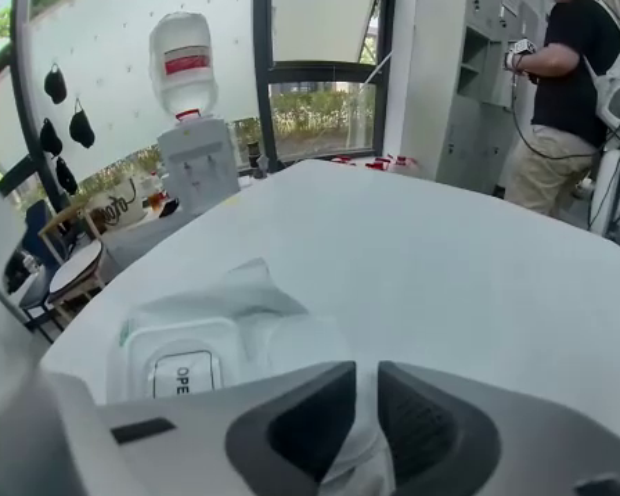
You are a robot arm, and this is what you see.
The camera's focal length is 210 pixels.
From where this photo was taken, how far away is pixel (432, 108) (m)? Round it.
1.01 meters
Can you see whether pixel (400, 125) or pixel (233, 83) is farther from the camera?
pixel (400, 125)
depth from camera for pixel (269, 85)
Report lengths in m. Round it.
1.22 meters
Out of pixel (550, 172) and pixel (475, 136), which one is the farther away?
pixel (475, 136)
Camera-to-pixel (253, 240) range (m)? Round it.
0.24 meters
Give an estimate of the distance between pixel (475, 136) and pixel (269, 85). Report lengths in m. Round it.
1.42 meters
